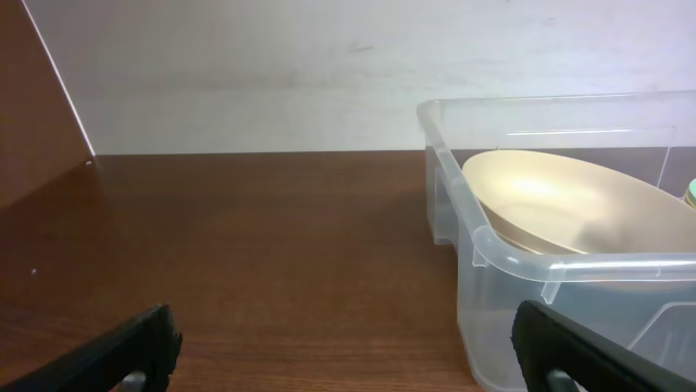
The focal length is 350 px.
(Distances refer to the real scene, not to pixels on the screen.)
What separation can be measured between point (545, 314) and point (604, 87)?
0.61 meters

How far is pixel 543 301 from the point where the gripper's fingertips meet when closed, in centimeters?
12.9

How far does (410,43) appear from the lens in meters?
0.53

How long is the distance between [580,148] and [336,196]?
0.993 feet

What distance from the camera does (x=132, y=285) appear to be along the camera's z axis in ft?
1.17

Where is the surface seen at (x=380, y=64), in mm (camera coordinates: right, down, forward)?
(48, -207, 553)

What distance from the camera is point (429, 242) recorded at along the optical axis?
39.4 cm

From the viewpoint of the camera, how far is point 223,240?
0.42 m

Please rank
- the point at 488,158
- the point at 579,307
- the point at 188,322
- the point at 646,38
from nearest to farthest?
the point at 579,307 → the point at 188,322 → the point at 488,158 → the point at 646,38

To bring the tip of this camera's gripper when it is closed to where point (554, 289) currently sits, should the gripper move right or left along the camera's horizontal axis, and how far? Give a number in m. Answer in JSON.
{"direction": "right", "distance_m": 0.099}

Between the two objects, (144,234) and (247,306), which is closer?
(247,306)

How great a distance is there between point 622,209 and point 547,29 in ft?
0.98

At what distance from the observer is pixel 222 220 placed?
0.46m

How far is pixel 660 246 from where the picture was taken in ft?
1.03

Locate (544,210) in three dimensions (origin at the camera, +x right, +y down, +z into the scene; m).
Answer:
(0.212, 0.015, 0.382)

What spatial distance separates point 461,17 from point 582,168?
277 mm

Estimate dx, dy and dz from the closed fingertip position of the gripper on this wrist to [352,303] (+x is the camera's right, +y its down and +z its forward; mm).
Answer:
(4, 63, 227)

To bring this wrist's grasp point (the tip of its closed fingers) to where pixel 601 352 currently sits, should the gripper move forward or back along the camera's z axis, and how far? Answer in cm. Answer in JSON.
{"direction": "back", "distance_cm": 3.0}

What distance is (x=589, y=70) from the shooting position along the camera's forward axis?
532mm

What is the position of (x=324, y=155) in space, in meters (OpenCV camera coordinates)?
(-0.044, -0.073, 0.621)

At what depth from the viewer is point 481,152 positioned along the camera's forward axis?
373 millimetres

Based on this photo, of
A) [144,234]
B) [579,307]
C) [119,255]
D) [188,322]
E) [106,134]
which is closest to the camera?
[579,307]

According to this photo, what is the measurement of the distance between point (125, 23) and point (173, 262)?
41.4 centimetres

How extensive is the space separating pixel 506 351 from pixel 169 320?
0.21m

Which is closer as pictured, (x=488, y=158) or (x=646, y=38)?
(x=488, y=158)

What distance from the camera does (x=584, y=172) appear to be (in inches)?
15.20
